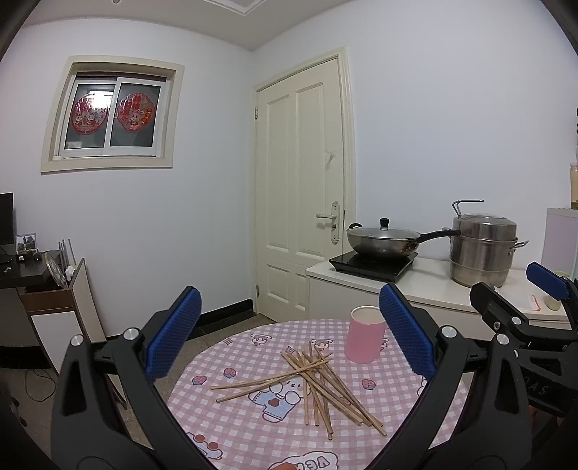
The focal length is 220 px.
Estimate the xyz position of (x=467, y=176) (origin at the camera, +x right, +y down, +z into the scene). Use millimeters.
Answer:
(822, -214, 783)

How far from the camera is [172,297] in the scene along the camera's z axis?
4.792 feet

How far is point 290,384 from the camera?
13.66 inches

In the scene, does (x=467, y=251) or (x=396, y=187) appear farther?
(x=396, y=187)

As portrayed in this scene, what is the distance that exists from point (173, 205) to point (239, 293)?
97.0 centimetres

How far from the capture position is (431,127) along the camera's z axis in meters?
0.878

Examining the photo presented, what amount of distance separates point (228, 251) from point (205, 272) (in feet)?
0.880

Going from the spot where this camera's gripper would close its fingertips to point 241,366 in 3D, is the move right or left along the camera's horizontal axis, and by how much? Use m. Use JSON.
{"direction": "left", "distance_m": 0.105}

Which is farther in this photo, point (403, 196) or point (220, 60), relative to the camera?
point (220, 60)

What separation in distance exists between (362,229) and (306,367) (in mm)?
662

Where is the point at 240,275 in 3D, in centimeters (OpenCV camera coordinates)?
(-44.9, 46.2, 190.7)

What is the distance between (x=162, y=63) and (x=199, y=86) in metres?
0.394

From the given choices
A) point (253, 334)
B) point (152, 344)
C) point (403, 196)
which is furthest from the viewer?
point (403, 196)

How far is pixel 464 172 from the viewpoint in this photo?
2.599 feet

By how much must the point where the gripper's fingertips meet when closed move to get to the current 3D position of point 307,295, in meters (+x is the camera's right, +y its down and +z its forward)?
(0.065, 0.255, 0.732)

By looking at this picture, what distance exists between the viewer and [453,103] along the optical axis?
30.31 inches

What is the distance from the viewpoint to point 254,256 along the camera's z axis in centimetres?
191.3

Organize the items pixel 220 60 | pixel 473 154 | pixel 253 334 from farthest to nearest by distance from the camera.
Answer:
1. pixel 220 60
2. pixel 473 154
3. pixel 253 334

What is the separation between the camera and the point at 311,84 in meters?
1.356

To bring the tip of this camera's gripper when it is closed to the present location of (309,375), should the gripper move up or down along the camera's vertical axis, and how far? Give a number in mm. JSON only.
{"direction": "down", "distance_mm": 262}

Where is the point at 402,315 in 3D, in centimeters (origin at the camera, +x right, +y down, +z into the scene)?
(5.0, 4.1, 8.5)

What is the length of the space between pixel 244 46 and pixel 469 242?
2.377 m

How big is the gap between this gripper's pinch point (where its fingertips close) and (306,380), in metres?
0.353

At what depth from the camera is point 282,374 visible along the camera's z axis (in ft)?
1.187

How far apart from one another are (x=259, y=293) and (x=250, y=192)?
2.914 ft

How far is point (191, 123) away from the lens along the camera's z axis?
147.9cm
